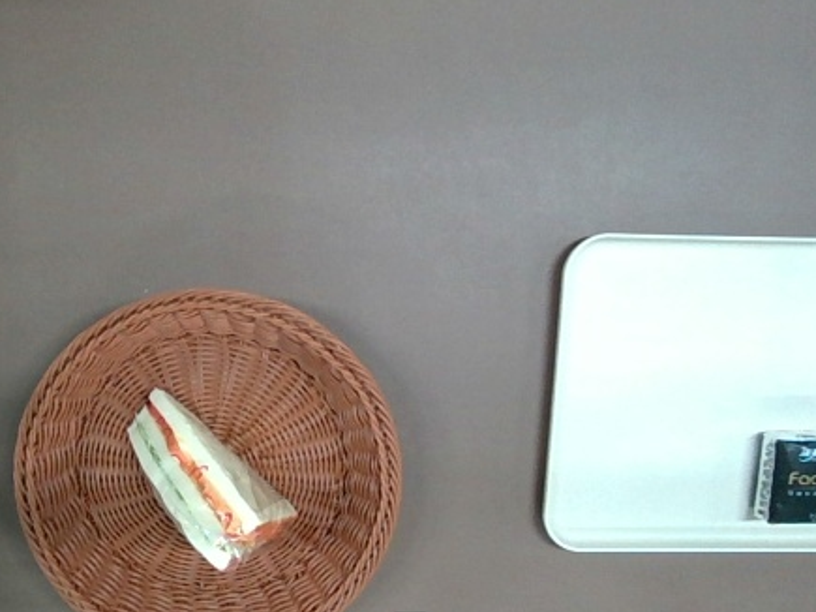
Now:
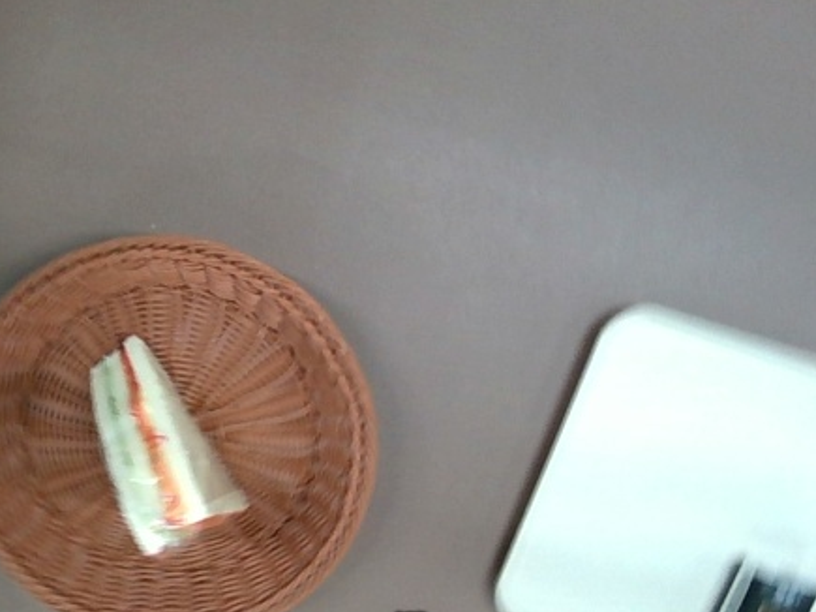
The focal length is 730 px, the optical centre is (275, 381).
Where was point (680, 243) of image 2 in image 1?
[609, 168]
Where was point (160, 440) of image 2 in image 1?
[203, 469]
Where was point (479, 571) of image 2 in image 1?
[524, 511]
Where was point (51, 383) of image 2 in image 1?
[97, 452]
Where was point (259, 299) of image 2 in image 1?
[254, 325]
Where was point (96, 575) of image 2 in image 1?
[183, 611]
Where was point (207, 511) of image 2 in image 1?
[260, 519]
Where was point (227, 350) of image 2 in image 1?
[240, 378]
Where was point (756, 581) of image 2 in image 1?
[780, 447]
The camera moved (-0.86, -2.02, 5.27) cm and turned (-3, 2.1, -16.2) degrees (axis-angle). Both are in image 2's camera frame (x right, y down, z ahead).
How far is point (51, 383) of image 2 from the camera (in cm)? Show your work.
In image 1: (97, 452)
Lens distortion: small
Without the rotation = (97, 452) rotated by (3, -2.1, 16.2) degrees = (62, 358)
Disparity in y = 358 - 383 = -25 px
Pixels from centre = 358 - 381 = -23 px
Depth = (focal length × move down - pixels from centre × move ahead) / disparity = (730 × (-2.02) - (-23) × 5.27) / (-25) = (-1474.6 - (-121.21)) / (-25) = -1353.39 / (-25) = 54.1 cm
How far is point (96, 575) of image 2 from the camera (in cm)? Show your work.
In image 1: (183, 611)
Lens distortion: small
Without the rotation = (183, 611) rotated by (3, -2.1, 16.2) degrees = (103, 533)
Disparity in y = 533 - 575 = -42 px
Pixels from centre = 533 - 381 = 152 px
Depth = (focal length × move down - pixels from centre × move ahead) / disparity = (730 × (-2.02) - 152 × 5.27) / (-42) = (-1474.6 - 801.04) / (-42) = -2275.64 / (-42) = 54.2 cm
